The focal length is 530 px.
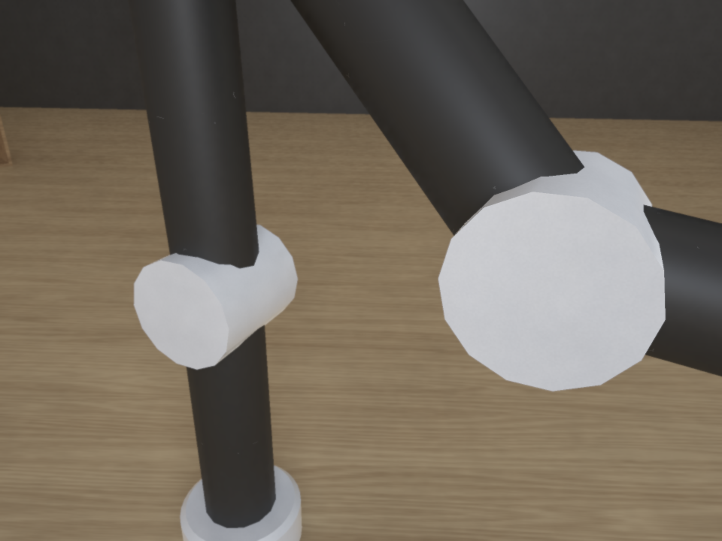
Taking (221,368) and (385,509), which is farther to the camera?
(385,509)

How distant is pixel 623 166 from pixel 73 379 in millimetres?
1503

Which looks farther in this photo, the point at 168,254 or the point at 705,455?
the point at 168,254

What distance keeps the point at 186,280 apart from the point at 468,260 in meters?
0.160

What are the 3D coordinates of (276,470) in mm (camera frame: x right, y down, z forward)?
(-63, 149, 396)

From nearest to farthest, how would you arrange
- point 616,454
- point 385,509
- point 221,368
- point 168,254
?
point 221,368 → point 385,509 → point 616,454 → point 168,254

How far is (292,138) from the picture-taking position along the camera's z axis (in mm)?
1868

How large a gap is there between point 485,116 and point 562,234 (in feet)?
0.146

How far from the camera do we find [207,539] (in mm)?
341

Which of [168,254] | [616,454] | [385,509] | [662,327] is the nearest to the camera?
[662,327]

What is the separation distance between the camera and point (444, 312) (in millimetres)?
169

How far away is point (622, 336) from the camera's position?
0.149 m

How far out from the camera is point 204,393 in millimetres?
309

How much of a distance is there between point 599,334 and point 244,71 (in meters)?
2.516

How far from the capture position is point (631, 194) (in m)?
0.165

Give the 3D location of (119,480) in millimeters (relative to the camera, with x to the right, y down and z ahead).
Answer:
(-195, 170, 431)

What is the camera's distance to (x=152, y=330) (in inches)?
11.46

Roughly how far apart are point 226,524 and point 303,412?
169 millimetres

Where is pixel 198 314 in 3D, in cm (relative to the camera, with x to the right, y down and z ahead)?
(-8.2, 2.2, 27.1)

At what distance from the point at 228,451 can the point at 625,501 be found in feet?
1.025

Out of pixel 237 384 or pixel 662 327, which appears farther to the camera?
pixel 237 384

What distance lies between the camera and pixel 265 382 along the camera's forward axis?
32.6cm

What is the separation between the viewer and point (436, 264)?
0.853 meters
